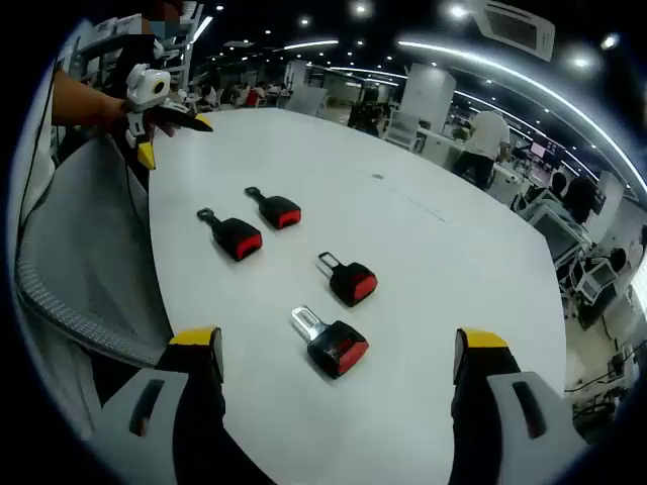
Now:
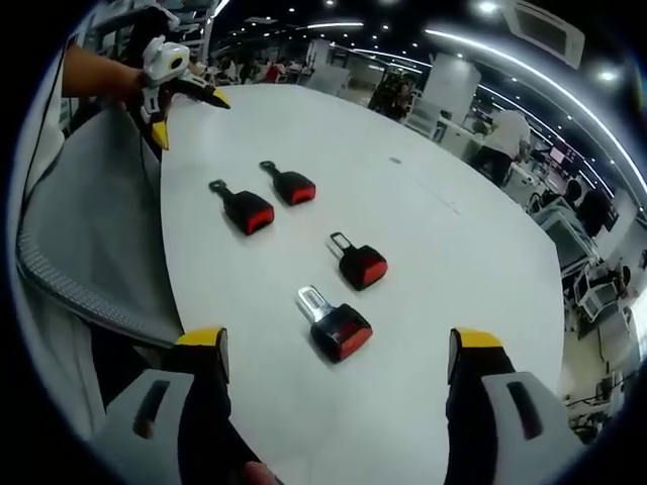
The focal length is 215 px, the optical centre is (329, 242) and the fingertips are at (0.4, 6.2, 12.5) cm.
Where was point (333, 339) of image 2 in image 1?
[330, 355]
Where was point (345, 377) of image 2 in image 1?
[345, 391]
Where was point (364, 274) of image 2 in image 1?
[354, 290]
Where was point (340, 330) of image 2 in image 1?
[336, 346]
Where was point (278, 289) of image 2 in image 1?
[272, 312]
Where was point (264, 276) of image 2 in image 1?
[257, 299]
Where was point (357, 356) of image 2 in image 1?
[355, 370]
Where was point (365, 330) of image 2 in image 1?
[361, 344]
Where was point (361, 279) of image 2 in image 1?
[352, 295]
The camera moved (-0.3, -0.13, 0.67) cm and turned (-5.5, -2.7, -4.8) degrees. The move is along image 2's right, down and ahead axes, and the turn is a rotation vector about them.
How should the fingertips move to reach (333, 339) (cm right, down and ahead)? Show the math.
Same point in image 1: (330, 355)
Lens distortion: small
Without the rotation = (330, 355) rotated by (5.5, 2.7, 4.8) degrees = (332, 330)
Parallax in y = 330 - 339 = -9 px, too small to triangulate
Estimated depth ≈ 19.7 cm
Right of the camera ≈ 0.4 cm
Down from the camera ≈ 9.6 cm
Offset = (right, down, depth) - fingertips = (0.4, 9.6, 19.7) - (0.4, 6.2, 12.5) = (0.0, 3.4, 7.2) cm
Is that point where the fingertips would close? no
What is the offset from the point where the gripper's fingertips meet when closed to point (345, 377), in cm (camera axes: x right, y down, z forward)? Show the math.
Same point in image 1: (345, 391)
Lens distortion: too large to triangulate
Estimated depth ≈ 19.3 cm
Right of the camera ≈ 1.7 cm
Down from the camera ≈ 14.3 cm
Offset = (right, down, depth) - fingertips = (1.7, 14.3, 19.3) - (0.4, 6.2, 12.5) = (1.3, 8.1, 6.8) cm
Is that point where the fingertips would close? no
